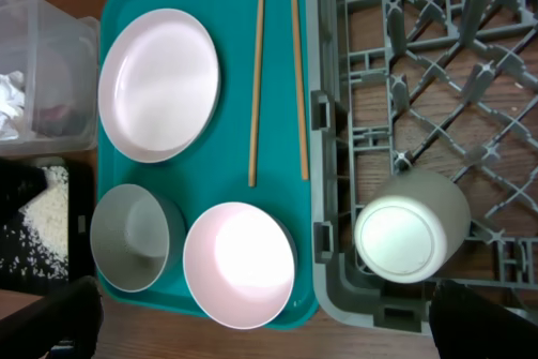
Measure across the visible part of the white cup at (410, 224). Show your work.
Physical size ≈ 5.5 cm
Edge pixels: (377, 193), (446, 258)
Apparent size = √((446 − 377)² + (258 − 193)²) = 95 px
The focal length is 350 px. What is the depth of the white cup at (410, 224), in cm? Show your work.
Distance = focal length × physical size / apparent size = 350 × 5.5 / 95 = 20.3 cm
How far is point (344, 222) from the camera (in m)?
0.315
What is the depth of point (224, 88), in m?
0.398
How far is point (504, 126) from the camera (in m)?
0.282
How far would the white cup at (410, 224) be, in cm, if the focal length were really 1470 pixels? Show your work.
Distance = focal length × physical size / apparent size = 1470 × 5.5 / 95 = 85.1 cm
